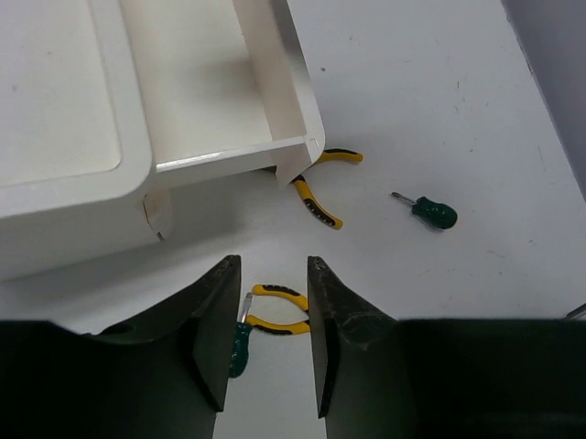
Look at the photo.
From the camera's view, does putting your hand on the left side of the green-handled screwdriver seen at 239,360 and pushing move the green-handled screwdriver seen at 239,360 toward the green screwdriver seen at 438,215?

Yes

Looking from the camera, where would a wedge on the green screwdriver seen at 438,215 stop it from drifting sideways into the green-handled screwdriver seen at 239,360, right or left?

Left

